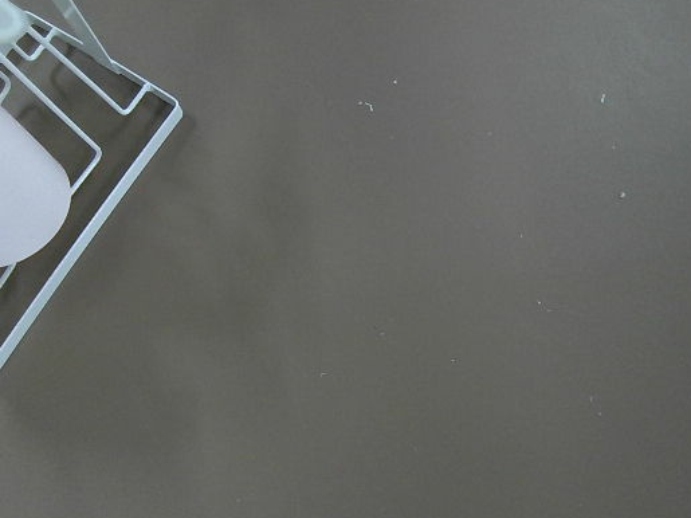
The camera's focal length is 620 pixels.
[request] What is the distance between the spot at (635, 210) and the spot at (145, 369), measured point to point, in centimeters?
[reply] 33.8 centimeters
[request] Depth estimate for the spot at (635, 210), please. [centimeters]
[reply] 42.2 centimeters
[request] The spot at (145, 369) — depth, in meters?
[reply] 0.390 meters
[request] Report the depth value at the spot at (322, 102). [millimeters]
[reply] 431 millimeters
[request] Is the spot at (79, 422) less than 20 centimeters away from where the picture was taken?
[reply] Nope
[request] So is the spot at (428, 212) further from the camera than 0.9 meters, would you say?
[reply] Nope
